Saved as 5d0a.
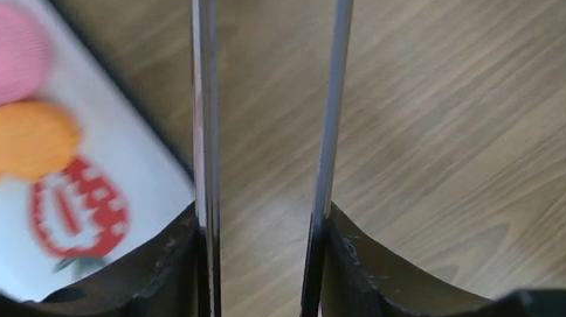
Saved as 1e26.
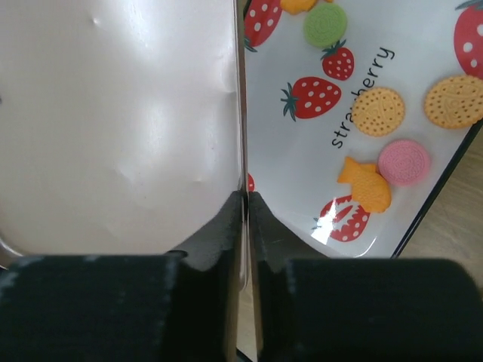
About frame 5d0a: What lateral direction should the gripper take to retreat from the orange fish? right
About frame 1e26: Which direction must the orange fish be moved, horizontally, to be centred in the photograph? left
